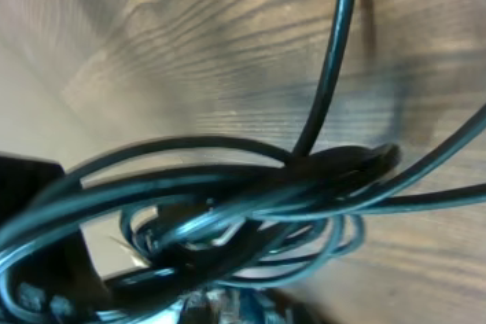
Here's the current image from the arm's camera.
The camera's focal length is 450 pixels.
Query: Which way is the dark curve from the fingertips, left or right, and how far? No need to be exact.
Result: Right: 2 mm.
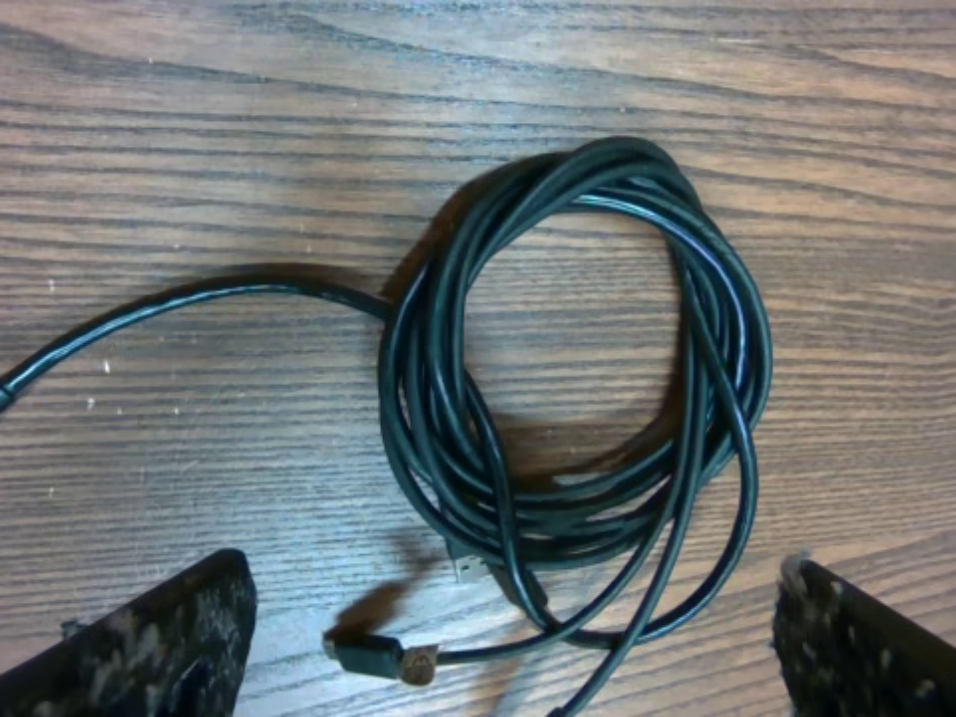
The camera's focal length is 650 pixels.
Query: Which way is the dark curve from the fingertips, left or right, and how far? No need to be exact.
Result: Right: 10 mm.
